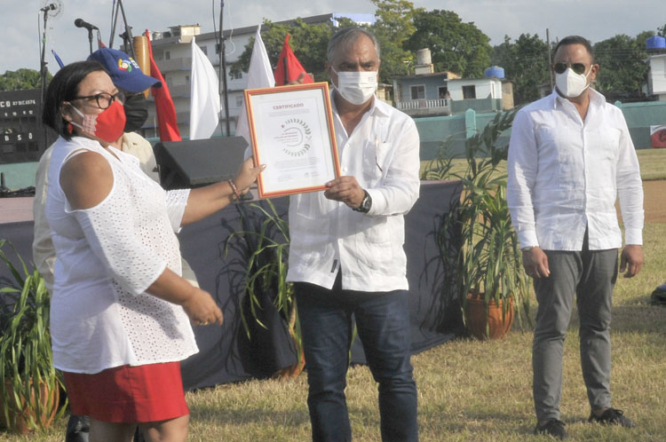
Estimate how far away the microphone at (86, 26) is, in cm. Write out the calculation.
Edges: (74, 21), (98, 30)
True size across the view ≈ 30.2 cm
Size in pixels = √((98 - 74)² + (30 - 21)²) = 26 px
Focal length ≈ 860 px
Distance from the camera = focal length · true size / size in pixels = 860 · 30.2 / 26 = 998.9 cm
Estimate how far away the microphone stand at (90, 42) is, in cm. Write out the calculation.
Edges: (90, 30), (90, 54)
True size across the view ≈ 27.2 cm
Size in pixels = 54 - 30 = 24 px
Distance from the camera = focal length · true size / size in pixels = 860 · 27.2 / 24 = 974.7 cm
